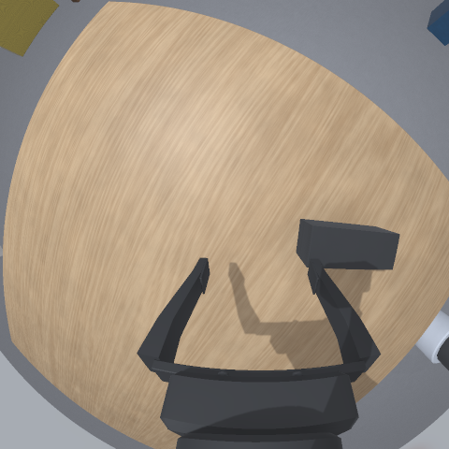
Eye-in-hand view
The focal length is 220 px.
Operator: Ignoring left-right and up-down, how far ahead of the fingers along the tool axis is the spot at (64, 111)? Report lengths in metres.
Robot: 0.103 m along the approach axis.
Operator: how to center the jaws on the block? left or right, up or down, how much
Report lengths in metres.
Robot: Roughly 0.077 m right and 0.016 m up.
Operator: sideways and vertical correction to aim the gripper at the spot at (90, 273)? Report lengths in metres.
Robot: It needs 0.228 m left and 0.055 m down.
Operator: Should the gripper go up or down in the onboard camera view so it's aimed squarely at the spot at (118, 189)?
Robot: Go up to aim at the spot at (118, 189).
